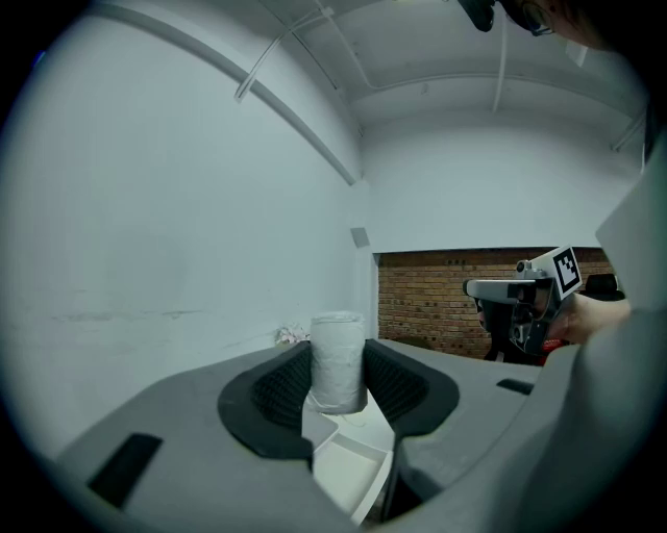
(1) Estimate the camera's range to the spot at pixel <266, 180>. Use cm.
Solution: 67.4 centimetres.
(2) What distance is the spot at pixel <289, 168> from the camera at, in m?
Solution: 0.800 metres.
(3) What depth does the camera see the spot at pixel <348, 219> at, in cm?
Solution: 146.9 centimetres.
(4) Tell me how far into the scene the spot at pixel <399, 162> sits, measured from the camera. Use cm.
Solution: 145.2 centimetres.
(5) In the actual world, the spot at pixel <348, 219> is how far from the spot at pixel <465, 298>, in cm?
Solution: 135.0 centimetres.
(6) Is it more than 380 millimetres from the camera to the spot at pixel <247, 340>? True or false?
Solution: True.
